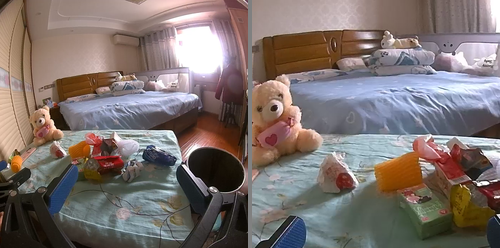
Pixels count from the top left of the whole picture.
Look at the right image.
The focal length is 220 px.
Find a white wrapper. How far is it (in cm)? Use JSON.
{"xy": [336, 175], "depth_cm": 37.8}
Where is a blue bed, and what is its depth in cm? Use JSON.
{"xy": [405, 102], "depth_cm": 80.2}
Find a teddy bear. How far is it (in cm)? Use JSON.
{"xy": [274, 119], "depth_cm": 46.6}
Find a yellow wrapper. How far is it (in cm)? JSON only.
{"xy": [464, 210], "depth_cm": 26.4}
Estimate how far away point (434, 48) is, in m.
2.430
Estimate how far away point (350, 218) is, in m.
0.322
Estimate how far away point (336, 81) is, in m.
1.695
